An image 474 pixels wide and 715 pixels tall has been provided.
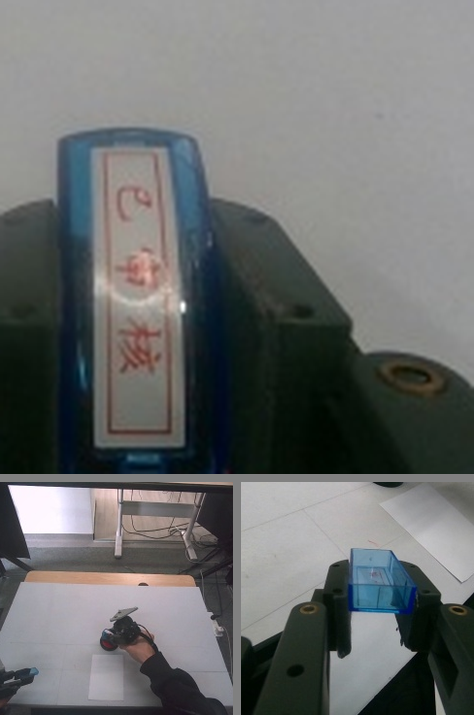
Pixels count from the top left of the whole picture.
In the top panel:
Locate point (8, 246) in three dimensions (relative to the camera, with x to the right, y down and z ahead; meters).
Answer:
(-0.029, 0.001, 0.090)

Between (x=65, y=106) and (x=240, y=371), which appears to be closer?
(x=240, y=371)

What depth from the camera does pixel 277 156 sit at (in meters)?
0.178

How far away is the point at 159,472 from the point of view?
0.286 feet

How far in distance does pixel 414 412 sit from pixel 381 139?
4.72 inches

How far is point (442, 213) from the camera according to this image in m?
0.177

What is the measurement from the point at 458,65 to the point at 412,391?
0.455 ft

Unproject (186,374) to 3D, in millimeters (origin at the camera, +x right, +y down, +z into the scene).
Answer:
(-6, 16, 89)

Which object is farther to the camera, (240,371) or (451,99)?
(451,99)

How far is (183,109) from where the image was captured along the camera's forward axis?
0.180m

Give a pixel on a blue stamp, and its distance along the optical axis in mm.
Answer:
(132, 324), 88 mm

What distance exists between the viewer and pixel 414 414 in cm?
7.1

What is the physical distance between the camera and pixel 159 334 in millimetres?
89

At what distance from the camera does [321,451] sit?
8.0cm

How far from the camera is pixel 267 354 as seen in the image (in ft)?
0.257

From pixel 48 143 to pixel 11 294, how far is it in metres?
0.098

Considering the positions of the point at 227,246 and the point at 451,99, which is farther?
the point at 451,99
